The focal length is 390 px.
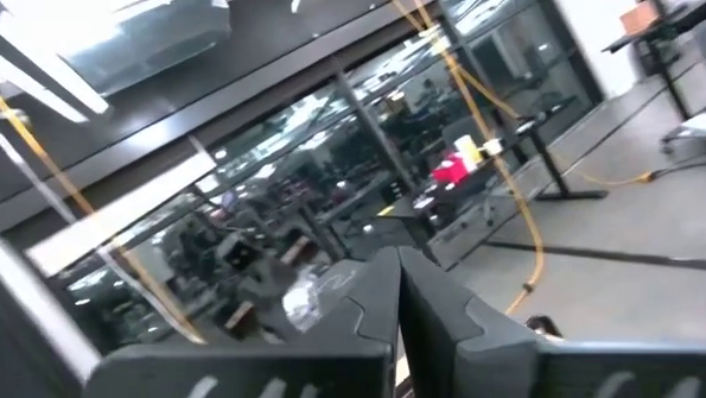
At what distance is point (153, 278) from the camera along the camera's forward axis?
377.1cm

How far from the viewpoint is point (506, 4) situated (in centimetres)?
478.0

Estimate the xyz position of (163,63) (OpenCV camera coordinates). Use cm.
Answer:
(-164.7, -117.4, 334.8)

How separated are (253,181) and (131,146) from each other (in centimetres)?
115.5

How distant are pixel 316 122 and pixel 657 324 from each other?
3.42 meters

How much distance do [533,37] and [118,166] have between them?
5.02m

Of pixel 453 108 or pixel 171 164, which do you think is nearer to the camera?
pixel 171 164

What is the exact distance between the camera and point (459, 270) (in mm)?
3565

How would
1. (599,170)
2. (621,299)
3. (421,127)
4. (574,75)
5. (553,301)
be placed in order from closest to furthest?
(621,299) → (553,301) → (599,170) → (421,127) → (574,75)

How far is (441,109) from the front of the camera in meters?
4.61

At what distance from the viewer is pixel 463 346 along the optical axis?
0.06 meters

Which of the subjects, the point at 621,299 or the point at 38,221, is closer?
the point at 621,299

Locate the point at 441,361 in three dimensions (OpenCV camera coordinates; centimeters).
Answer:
(1.5, 2.8, 6.6)

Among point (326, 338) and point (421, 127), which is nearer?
point (326, 338)

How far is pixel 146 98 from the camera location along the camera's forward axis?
3517mm

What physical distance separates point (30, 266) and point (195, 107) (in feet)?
6.23

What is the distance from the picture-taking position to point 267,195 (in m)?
4.13

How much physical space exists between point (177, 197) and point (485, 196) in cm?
333.5

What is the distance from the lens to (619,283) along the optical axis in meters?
2.17

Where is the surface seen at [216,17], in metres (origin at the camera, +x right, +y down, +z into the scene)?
(-1.077, -1.435, 3.036)

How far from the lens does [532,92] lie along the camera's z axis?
16.120ft

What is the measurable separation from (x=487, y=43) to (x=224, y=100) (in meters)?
3.23

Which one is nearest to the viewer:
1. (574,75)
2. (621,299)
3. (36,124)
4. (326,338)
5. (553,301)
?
(326,338)
